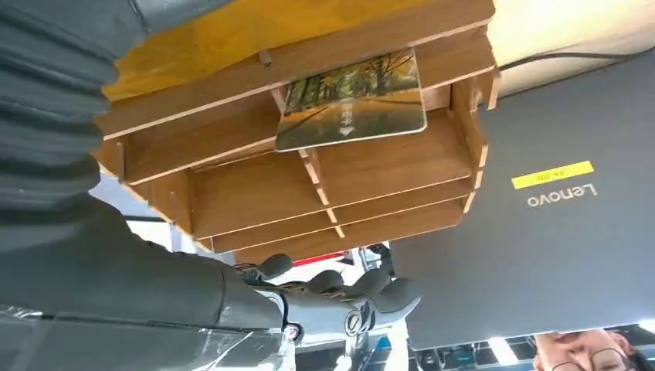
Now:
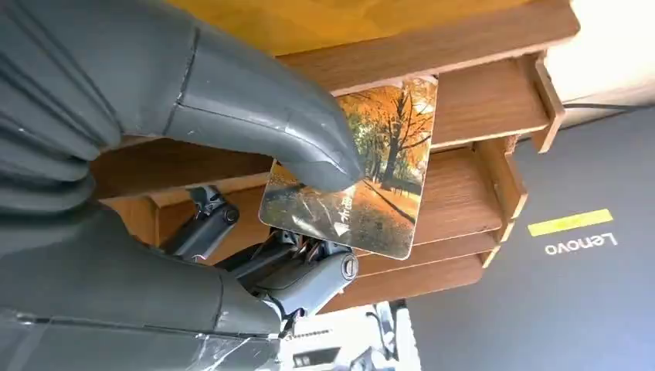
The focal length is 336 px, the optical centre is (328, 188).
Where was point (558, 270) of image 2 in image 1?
[538, 220]
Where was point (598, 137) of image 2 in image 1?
[585, 91]
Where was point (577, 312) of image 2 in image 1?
[553, 258]
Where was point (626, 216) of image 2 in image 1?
[606, 168]
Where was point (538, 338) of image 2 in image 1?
[516, 283]
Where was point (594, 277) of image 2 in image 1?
[572, 225]
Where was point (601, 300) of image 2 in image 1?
[576, 247]
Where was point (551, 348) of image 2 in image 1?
[527, 291]
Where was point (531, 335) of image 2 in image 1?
[509, 280]
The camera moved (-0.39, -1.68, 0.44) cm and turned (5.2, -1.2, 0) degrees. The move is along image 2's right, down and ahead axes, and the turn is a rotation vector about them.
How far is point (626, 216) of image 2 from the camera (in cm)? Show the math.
In image 1: (606, 168)
Lens distortion: small
Without the rotation = (606, 168) rotated by (-5.2, 1.2, 0) degrees = (618, 198)
Disparity in y = 198 − 216 = -18 px
Pixels from centre = 198 − 188 = 10 px
Depth = (focal length × move down − pixels from centre × move ahead) ÷ disparity = (336 × (-1.68) − 10 × 0.44) ÷ (-18) = (-564.48 − 4.4) ÷ (-18) = -568.88 ÷ (-18) = 31.6 cm
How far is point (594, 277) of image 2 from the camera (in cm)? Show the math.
In image 1: (572, 225)
Lens distortion: small
Without the rotation = (572, 225) rotated by (-5.2, 1.2, 0) degrees = (587, 257)
Disparity in y = 257 − 277 = -20 px
Pixels from centre = 257 − 188 = 69 px
Depth = (focal length × move down − pixels from centre × move ahead) ÷ disparity = (336 × (-1.68) − 69 × 0.44) ÷ (-20) = (-564.48 − 30.36) ÷ (-20) = -594.84 ÷ (-20) = 29.7 cm
